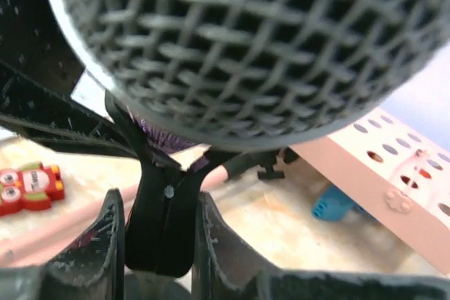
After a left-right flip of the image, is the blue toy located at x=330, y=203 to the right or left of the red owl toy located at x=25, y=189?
left

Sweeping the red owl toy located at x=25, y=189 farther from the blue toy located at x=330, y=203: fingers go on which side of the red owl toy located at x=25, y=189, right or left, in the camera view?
right

